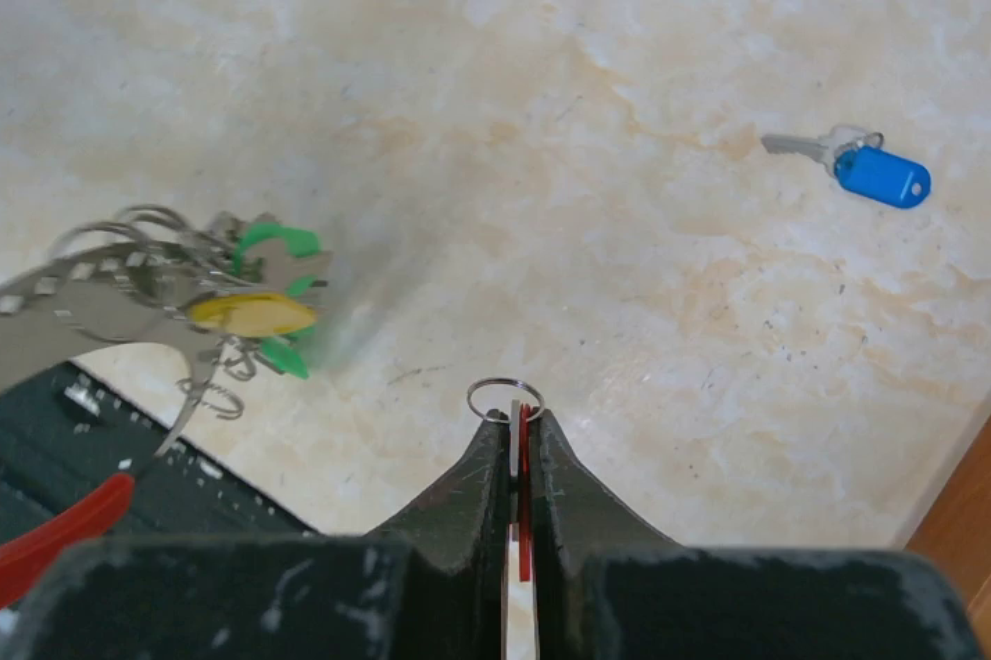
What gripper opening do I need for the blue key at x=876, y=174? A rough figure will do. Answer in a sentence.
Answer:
Measured across, the blue key at x=876, y=174 comes to 2 cm.
